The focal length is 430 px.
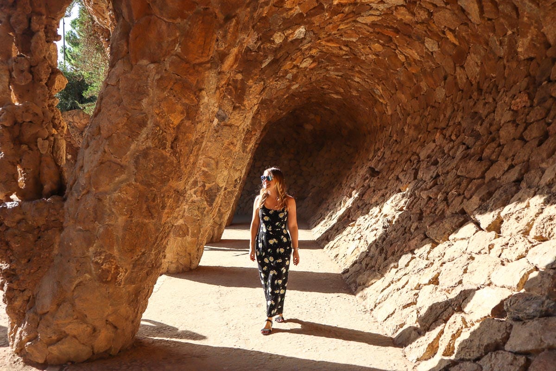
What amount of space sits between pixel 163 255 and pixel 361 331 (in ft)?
5.98

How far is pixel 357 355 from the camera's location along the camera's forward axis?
126 inches

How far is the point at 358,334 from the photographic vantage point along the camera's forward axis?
3.66 m

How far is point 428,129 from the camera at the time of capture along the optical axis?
632cm

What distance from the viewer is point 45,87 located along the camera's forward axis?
285 centimetres

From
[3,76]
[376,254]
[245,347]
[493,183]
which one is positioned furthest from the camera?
[376,254]

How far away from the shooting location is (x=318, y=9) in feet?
15.6

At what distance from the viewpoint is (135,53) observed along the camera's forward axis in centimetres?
269

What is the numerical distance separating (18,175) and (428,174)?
4473 mm

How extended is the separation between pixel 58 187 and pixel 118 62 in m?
0.95

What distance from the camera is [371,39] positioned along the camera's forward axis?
6047 mm

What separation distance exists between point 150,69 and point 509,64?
3737 mm

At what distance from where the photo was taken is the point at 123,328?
2.92 metres

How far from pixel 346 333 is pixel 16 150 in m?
2.85

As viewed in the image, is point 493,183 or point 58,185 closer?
point 58,185

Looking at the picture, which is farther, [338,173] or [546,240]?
[338,173]

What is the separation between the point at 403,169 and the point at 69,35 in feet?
40.2

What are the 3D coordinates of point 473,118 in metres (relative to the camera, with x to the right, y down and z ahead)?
(2.31, -0.79, 5.10)

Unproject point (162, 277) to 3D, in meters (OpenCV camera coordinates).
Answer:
(-1.52, 1.21, 5.71)

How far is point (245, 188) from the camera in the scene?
632 inches

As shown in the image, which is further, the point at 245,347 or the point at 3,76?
the point at 245,347

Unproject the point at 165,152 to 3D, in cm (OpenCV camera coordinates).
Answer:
(-72, -21, 279)

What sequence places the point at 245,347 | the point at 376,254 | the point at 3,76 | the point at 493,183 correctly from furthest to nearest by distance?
1. the point at 376,254
2. the point at 493,183
3. the point at 245,347
4. the point at 3,76
